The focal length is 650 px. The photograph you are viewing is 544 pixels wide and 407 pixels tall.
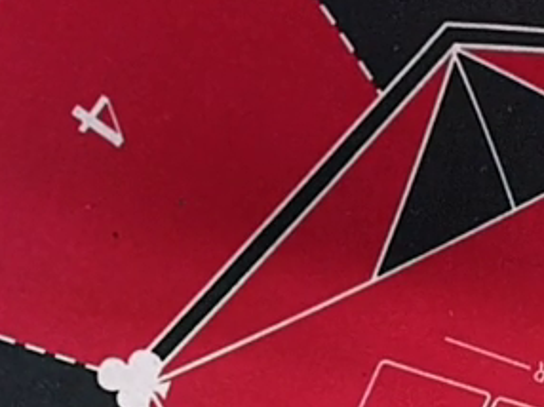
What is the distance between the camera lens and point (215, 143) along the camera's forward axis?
0.14m

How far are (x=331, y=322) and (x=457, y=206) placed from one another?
0.04 metres

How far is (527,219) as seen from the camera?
158mm

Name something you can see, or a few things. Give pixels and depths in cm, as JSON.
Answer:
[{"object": "red mat", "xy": [183, 77], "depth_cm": 14.1}]

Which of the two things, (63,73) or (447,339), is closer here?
(63,73)

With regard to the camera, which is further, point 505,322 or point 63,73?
point 505,322

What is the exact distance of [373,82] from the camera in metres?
0.15

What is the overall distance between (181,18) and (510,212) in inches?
3.61

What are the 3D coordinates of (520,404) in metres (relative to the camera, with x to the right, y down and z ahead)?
(0.070, 0.053, 0.165)

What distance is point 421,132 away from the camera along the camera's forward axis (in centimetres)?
15.1

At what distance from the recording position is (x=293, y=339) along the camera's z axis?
0.15 metres

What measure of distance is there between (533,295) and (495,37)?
0.216 feet

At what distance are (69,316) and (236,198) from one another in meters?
0.05

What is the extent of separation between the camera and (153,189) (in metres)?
0.14

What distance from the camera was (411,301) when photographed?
0.16m

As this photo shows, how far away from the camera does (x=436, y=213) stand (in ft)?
0.51

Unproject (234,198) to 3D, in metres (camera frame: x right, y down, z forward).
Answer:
(-0.008, -0.001, 0.146)

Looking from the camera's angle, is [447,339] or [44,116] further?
[447,339]
